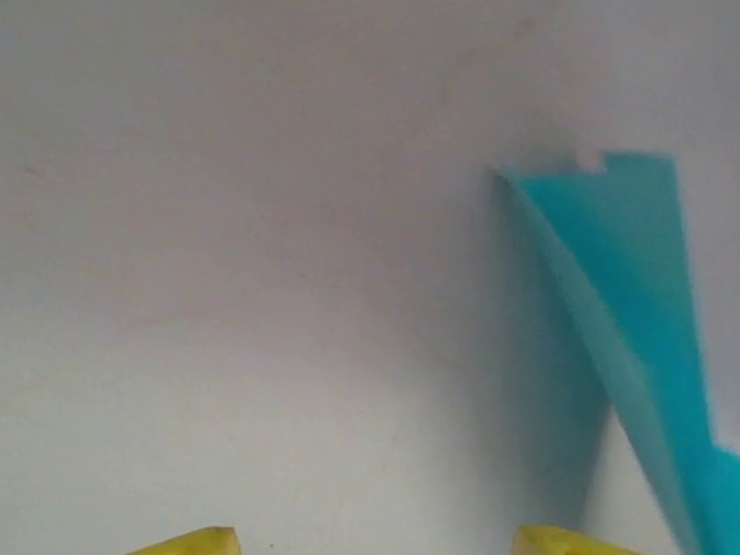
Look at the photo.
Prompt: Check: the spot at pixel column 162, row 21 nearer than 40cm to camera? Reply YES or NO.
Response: YES.

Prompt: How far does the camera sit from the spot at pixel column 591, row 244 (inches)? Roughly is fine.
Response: Approx. 11in.

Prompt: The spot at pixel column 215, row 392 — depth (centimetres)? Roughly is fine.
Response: Approx. 19cm.

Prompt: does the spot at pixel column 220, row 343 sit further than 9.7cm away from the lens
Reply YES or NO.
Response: YES.

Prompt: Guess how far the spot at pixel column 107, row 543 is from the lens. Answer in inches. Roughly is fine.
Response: Approx. 7in.

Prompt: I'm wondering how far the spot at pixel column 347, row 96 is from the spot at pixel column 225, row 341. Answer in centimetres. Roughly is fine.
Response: Approx. 9cm.

